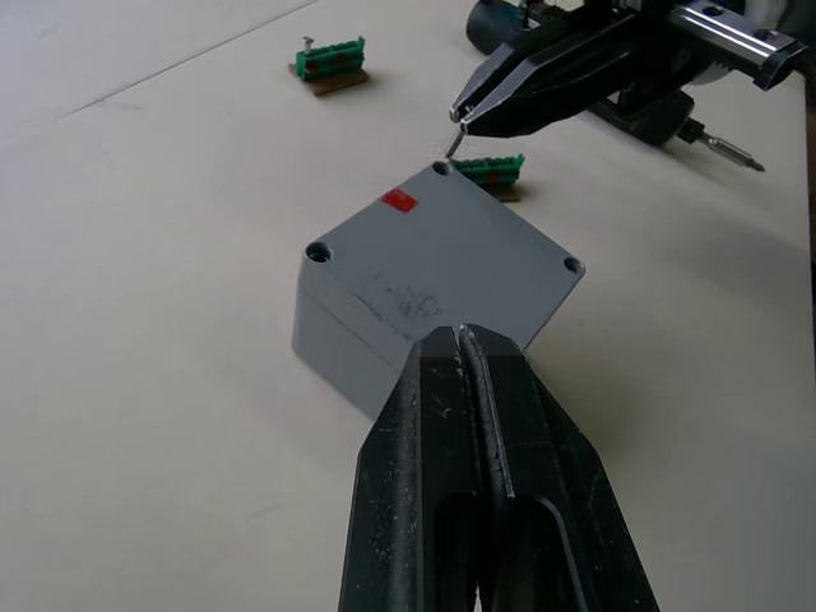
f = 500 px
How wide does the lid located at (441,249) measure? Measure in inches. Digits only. 2.7
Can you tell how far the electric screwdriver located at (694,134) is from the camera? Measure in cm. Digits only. 35.0
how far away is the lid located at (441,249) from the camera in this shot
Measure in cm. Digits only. 16.8
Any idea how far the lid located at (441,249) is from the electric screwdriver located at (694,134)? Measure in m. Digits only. 0.282
